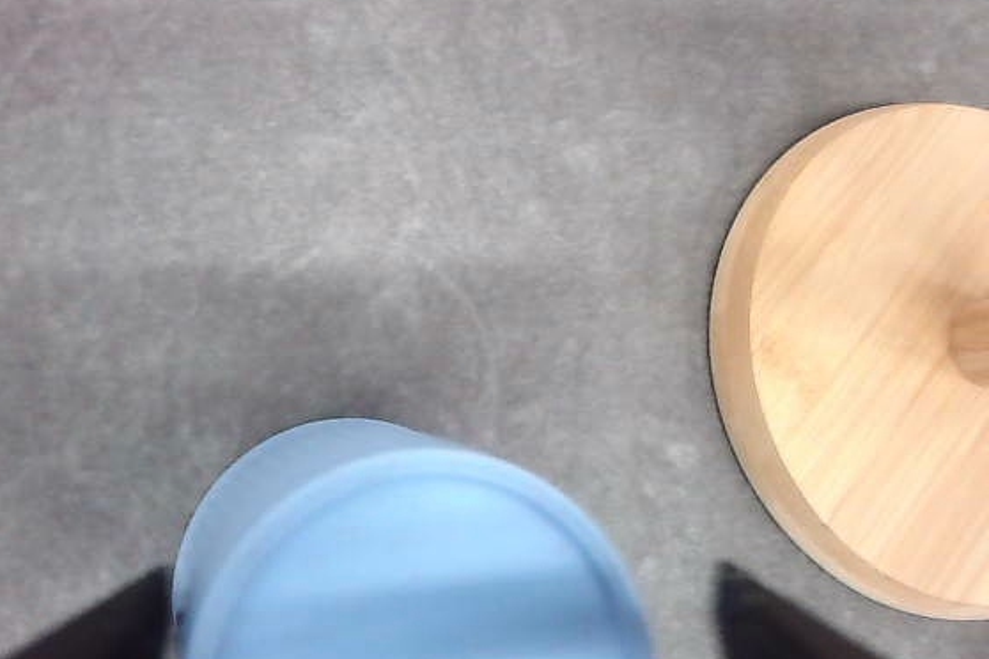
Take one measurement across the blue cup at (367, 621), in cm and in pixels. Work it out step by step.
Physical span ≈ 5.7 cm
Edge pixels: (178, 621), (642, 621)
Span in the image = 642 - 178 = 464 px
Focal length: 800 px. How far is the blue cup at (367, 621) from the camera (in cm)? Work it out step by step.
Depth = focal length · physical span / span in the image = 800 · 5.7 / 464 = 9.8 cm
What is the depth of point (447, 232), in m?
0.218
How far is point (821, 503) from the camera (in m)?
0.215
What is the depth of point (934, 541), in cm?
22.0
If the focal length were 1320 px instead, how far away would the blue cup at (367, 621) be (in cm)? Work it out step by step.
Depth = focal length · physical span / span in the image = 1320 · 5.7 / 464 = 16.2 cm
